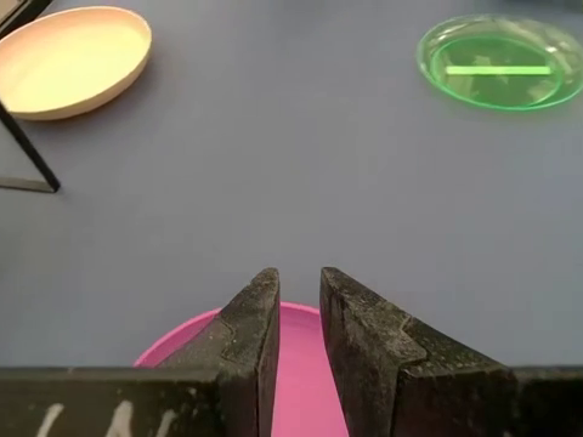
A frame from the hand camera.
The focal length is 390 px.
Q: Is the pink plate at (x=307, y=412) to your left, gripper-wise? Return a boolean.
A: False
Q: Is the pink plate at (x=307, y=412) beyond where the jaws end up after a 4 cm advance along their pointing direction? Return a boolean.
A: True
Q: how far up or down should you move the gripper, in its own frame, to line up on the pink plate at (x=307, y=412)? A rough figure will do.
A: That's 13 cm down, gripper frame.
